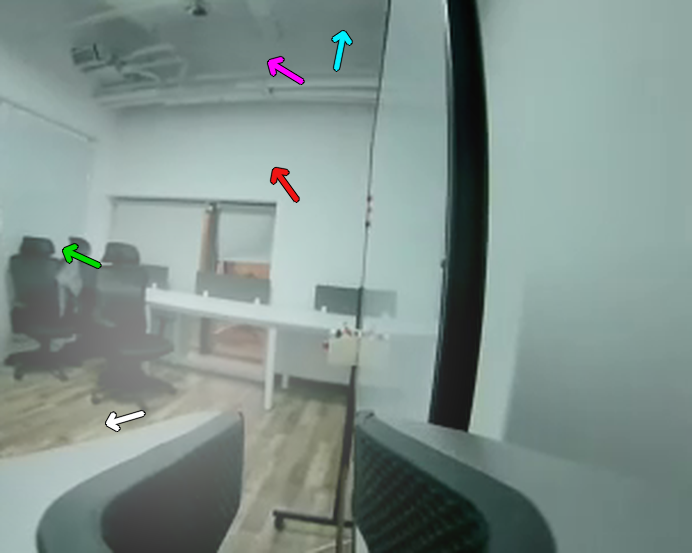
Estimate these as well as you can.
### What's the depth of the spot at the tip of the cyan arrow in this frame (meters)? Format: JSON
{"answer_m": 2.90}

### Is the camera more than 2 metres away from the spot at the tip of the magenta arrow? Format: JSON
{"answer": true}

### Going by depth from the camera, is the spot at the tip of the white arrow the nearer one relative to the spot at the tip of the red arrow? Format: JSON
{"answer": true}

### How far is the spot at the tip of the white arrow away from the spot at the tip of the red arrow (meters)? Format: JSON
{"answer_m": 2.62}

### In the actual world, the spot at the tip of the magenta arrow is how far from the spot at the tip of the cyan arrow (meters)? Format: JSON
{"answer_m": 0.97}

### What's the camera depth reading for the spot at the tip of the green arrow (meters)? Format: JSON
{"answer_m": 2.91}

